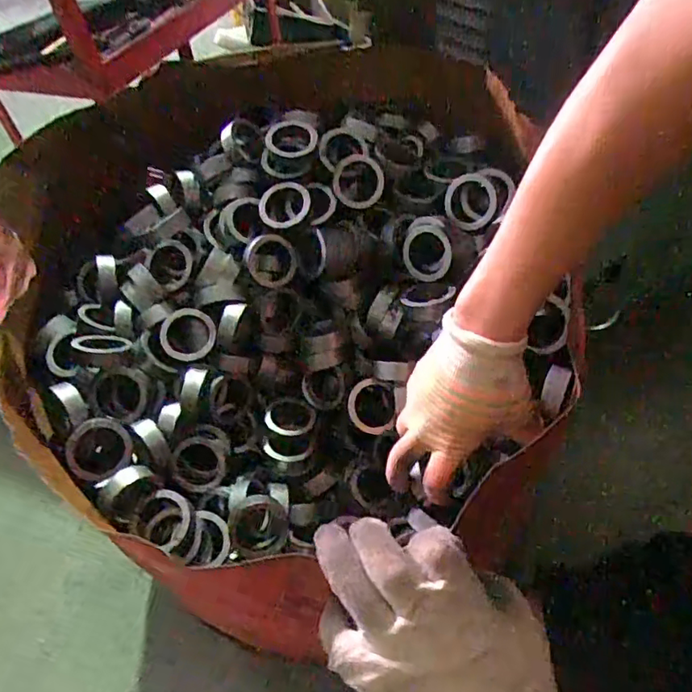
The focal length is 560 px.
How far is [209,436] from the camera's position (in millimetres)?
533

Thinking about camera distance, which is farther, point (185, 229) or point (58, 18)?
point (58, 18)

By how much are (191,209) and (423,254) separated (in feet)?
0.853

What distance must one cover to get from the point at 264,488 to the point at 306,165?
32.4cm

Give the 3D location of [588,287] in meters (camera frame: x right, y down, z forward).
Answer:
(0.168, -0.041, 0.387)

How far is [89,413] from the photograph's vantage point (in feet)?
1.624

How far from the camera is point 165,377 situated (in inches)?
20.92

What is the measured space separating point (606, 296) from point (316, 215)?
11.41 inches

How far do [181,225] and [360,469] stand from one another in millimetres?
305

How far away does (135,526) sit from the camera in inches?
18.47

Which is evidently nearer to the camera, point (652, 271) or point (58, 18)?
point (652, 271)

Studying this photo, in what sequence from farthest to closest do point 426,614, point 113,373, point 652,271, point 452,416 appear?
point 113,373 → point 452,416 → point 652,271 → point 426,614

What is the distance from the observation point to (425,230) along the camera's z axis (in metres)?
0.531

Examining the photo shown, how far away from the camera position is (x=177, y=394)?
1.747 feet

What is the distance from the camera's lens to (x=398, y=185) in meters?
0.576

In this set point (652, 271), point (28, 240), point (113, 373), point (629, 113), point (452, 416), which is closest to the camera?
point (629, 113)

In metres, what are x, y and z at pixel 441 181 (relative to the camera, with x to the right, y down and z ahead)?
(0.097, -0.167, 0.565)

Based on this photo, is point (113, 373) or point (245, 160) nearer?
point (113, 373)

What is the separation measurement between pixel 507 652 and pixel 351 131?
49.1 cm

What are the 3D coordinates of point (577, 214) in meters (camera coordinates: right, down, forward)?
(0.148, -0.084, 0.356)

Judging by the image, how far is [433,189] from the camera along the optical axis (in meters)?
0.563

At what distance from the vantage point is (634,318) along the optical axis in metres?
0.387

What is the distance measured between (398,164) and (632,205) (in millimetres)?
285
